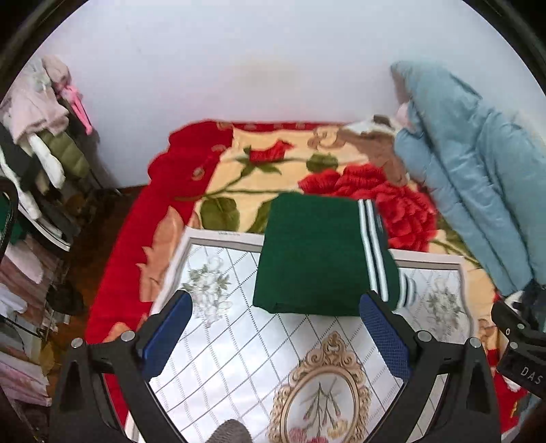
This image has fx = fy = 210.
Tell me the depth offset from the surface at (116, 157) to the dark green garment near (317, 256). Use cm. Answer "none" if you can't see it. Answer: -61.7 centimetres
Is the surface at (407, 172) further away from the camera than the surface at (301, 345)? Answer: yes
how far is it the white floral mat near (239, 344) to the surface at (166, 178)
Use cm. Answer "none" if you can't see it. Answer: 59.2 centimetres
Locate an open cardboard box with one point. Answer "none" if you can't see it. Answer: none
